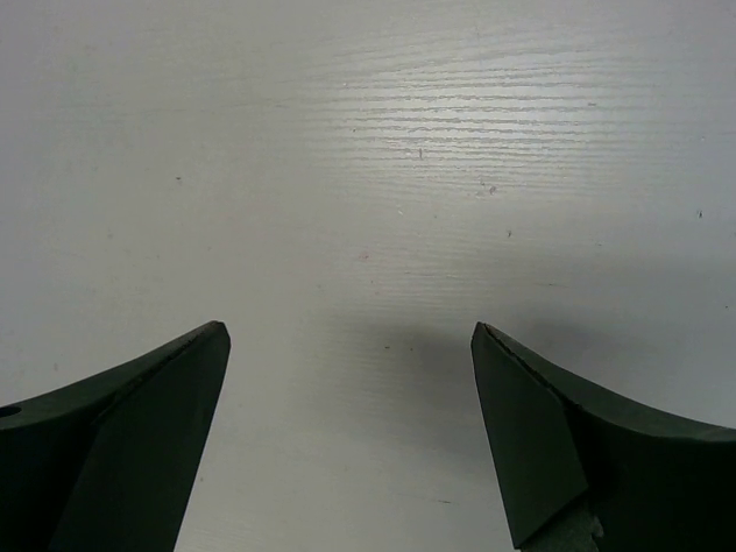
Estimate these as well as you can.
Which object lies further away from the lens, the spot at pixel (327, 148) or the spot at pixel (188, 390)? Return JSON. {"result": "spot at pixel (327, 148)"}
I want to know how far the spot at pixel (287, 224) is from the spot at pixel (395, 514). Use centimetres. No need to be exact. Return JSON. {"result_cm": 19}
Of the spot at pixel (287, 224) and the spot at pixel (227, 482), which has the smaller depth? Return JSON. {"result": "spot at pixel (287, 224)"}
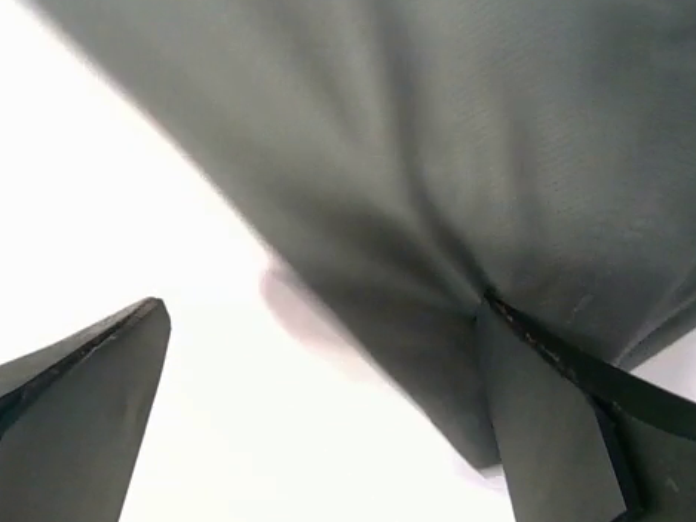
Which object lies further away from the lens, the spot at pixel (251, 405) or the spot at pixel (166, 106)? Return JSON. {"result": "spot at pixel (251, 405)"}
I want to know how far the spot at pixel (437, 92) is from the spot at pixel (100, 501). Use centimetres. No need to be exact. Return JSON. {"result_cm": 11}
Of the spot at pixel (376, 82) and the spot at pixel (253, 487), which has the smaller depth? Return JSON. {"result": "spot at pixel (376, 82)"}
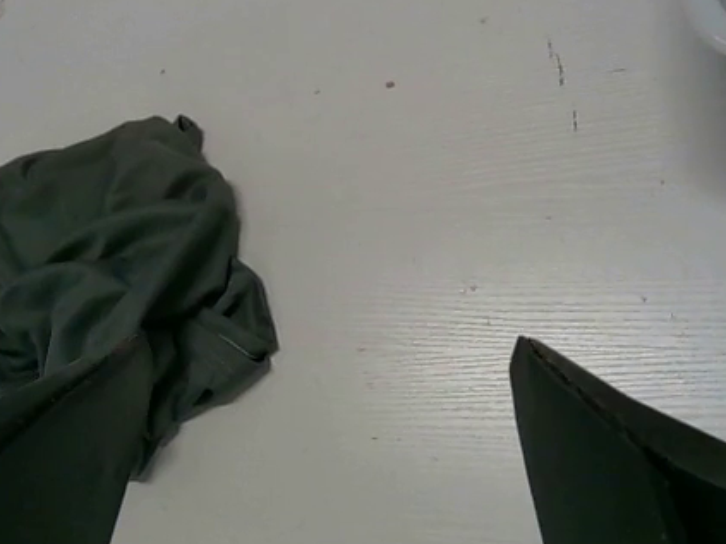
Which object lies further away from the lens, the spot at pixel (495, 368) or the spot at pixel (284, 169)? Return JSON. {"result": "spot at pixel (284, 169)"}
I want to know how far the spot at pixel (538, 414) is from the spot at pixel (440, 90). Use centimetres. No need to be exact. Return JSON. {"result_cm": 34}
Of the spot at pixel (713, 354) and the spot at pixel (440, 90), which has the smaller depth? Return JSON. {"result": "spot at pixel (713, 354)"}
